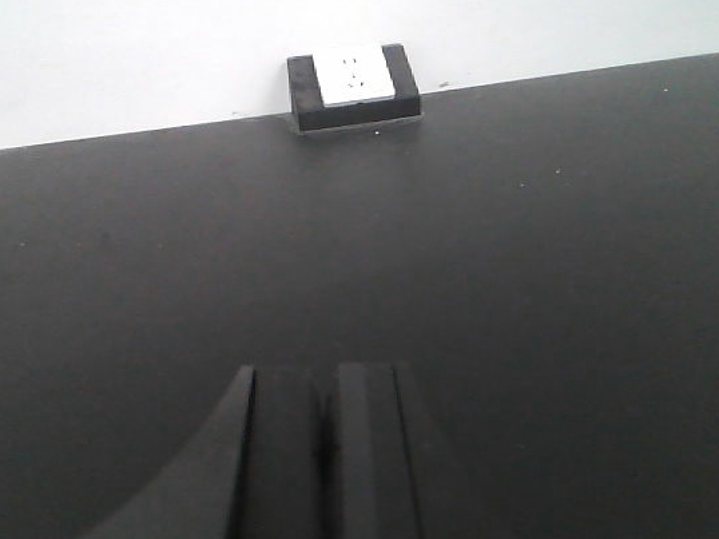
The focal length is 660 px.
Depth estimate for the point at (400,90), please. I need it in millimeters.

Around 773 millimeters.

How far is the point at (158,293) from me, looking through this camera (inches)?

About 18.8 inches.

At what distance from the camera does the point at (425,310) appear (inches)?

Estimated at 17.2 inches.

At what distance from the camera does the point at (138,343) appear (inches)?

16.7 inches.

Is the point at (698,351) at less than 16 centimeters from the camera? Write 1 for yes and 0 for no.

0

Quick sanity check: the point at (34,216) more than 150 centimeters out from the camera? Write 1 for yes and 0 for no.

0

